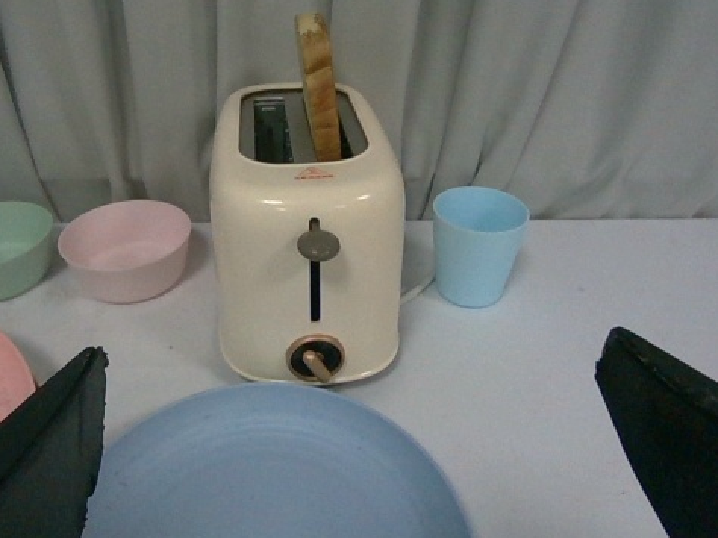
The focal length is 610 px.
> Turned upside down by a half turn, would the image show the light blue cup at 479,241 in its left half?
Yes.
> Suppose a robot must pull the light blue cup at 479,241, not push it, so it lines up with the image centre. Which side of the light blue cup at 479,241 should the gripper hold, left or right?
Left.
